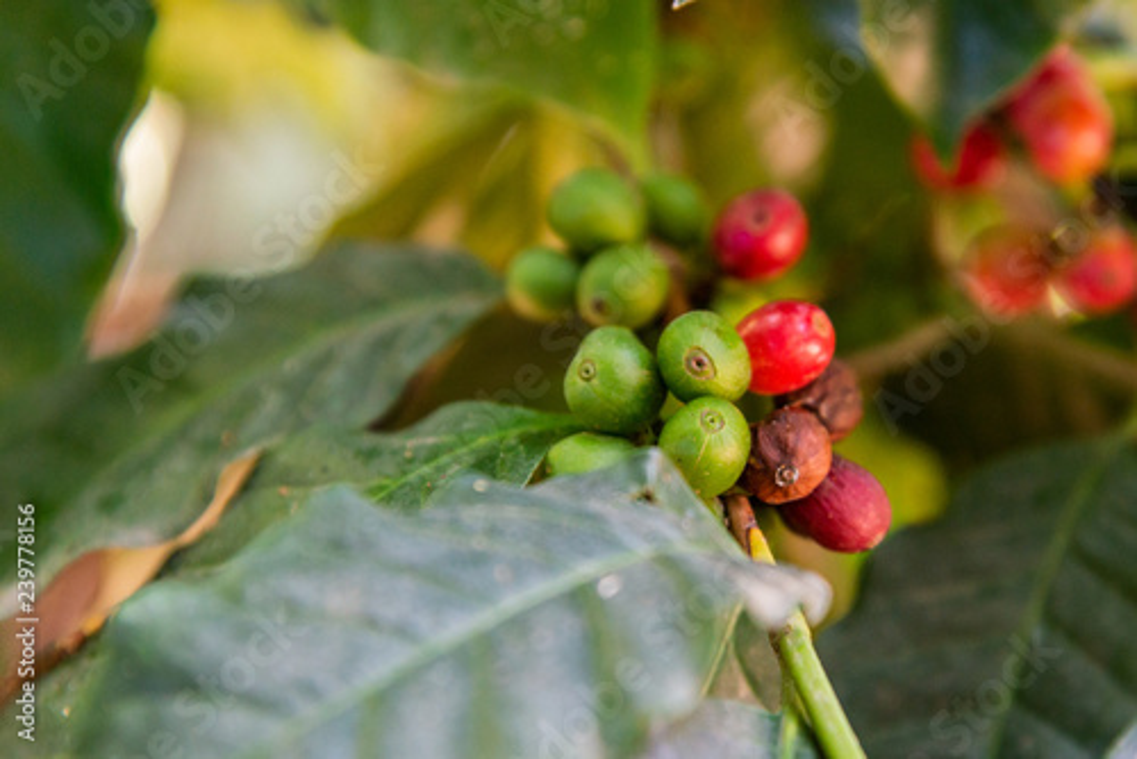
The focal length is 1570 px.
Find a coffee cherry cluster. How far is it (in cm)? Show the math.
Location: (701, 355)
Opposite edges: (555, 192), (874, 541)
Apparent span = sqrt((874 - 555)**2 + (541 - 192)**2) = 473 px
Real span ~ 6.0 cm
Distance = focal length * real span / apparent span = 1570 * 6.0 / 473 = 19.9 cm
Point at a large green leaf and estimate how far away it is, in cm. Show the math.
Location: (385, 466)
Opposite edges: (176, 562), (567, 416)
Apparent span = sqrt((567 - 176)**2 + (562 - 416)**2) = 417 px
Real span ~ 5.5 cm
Distance = focal length * real span / apparent span = 1570 * 5.5 / 417 = 20.7 cm
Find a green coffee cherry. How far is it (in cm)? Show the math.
Location: (615, 382)
Opposite edges: (599, 330), (628, 432)
Apparent span = sqrt((628 - 599)**2 + (432 - 330)**2) = 106 px
Real span ~ 1.3 cm
Distance = focal length * real span / apparent span = 1570 * 1.3 / 106 = 19.3 cm
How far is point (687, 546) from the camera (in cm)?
17.2
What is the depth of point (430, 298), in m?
0.27
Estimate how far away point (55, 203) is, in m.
0.26
